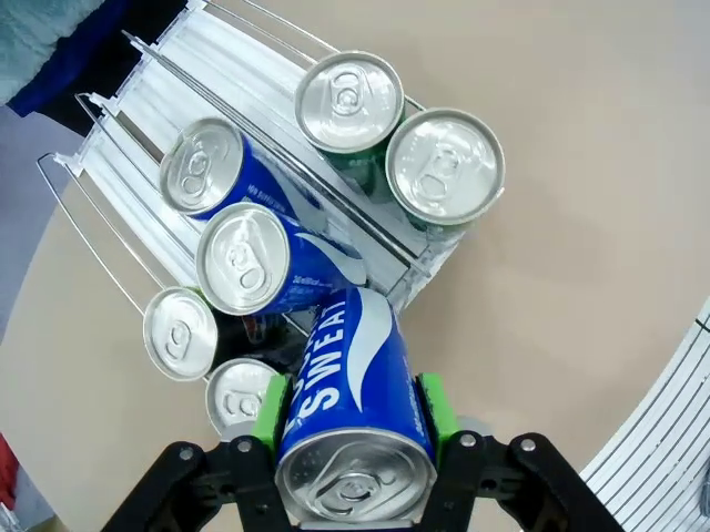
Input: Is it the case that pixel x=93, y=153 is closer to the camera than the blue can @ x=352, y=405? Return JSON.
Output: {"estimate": false}
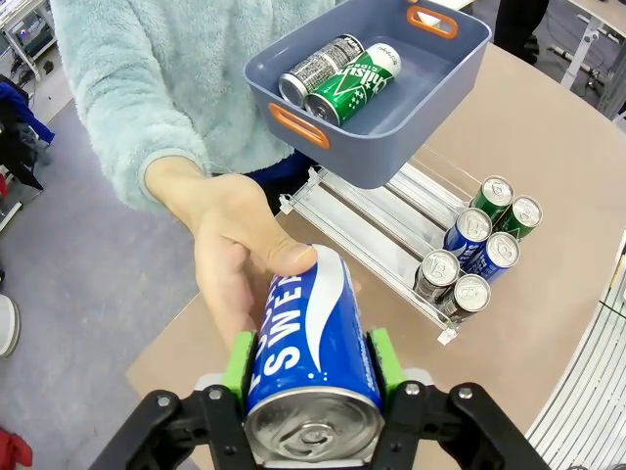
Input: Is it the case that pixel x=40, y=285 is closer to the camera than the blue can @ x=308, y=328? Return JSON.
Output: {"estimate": false}
